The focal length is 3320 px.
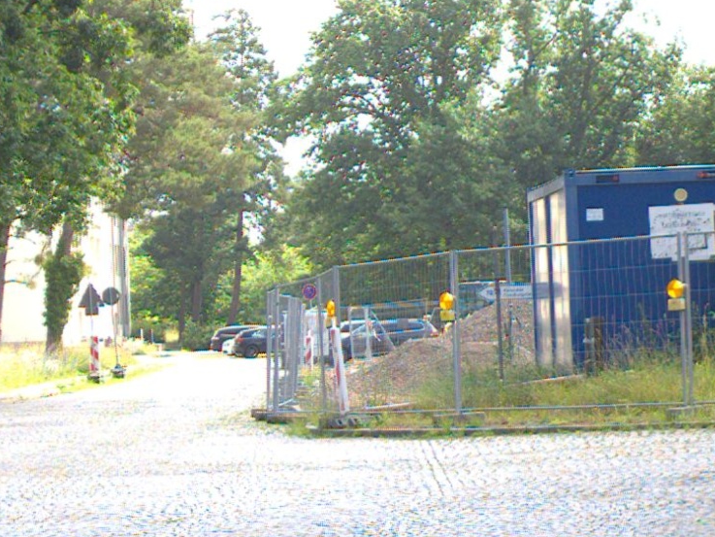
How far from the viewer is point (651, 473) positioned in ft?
96.0

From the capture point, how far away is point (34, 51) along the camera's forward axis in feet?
256

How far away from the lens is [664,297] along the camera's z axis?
42038mm

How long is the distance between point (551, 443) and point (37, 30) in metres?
44.6

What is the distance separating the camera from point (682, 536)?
74.3 feet

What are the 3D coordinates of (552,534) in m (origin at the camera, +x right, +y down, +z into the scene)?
(1.33, 1.80, 22.67)

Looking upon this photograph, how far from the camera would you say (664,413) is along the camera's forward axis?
124 feet

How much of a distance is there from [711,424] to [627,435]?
0.93 metres

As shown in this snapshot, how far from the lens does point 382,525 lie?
23.5 meters

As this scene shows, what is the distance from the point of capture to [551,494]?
26.8 meters

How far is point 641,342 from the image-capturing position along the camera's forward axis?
42.0 m

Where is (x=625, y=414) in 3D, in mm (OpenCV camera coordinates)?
(2937, 1587, 36554)

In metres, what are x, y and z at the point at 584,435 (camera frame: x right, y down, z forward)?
(2.42, 1.77, 35.57)

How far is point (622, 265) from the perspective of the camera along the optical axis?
4205cm
